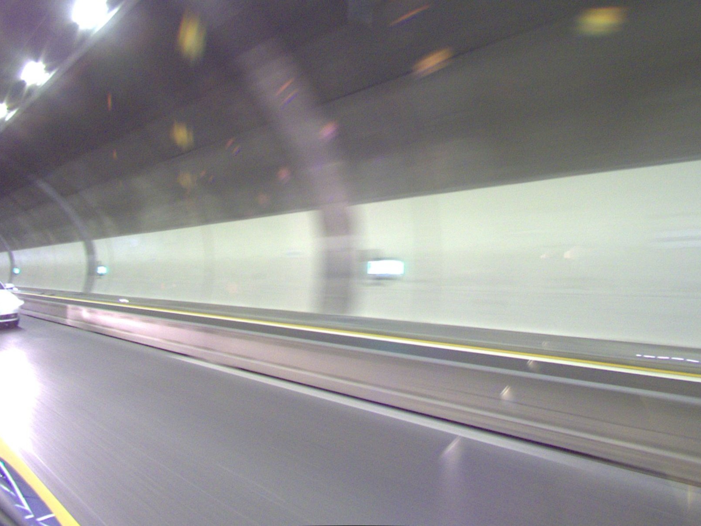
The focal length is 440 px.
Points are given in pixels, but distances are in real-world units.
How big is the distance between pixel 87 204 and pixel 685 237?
24.7 meters

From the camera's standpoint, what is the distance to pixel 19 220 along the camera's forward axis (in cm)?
3144

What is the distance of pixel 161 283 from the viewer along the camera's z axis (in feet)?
64.6

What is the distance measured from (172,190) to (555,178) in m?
14.0

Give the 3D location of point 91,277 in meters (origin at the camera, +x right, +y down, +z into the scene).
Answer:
(-15.00, 0.79, 25.60)

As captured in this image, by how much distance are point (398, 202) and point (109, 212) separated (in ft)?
56.6

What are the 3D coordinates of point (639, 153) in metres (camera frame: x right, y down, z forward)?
(4.93, -1.82, 7.38)

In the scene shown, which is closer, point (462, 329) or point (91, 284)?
point (462, 329)

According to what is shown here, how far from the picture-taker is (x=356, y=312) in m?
11.7

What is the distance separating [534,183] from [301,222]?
6.99m

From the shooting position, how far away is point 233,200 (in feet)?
49.7

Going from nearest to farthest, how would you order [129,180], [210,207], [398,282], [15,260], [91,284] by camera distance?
1. [398,282]
2. [210,207]
3. [129,180]
4. [91,284]
5. [15,260]

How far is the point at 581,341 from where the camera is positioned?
25.6 ft

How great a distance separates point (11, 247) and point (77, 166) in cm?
2447

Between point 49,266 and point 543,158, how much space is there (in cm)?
3419

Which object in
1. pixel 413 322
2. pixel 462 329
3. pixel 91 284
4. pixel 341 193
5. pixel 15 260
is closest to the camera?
pixel 462 329

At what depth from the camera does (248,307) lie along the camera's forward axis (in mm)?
14957

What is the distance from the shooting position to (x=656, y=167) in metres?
7.29

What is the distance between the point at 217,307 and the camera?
15669mm

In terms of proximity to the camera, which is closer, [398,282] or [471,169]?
[471,169]

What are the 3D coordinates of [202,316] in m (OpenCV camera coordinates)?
(-4.54, 1.61, 13.48)

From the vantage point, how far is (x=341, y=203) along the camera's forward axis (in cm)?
1207

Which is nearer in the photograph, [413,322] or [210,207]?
[413,322]
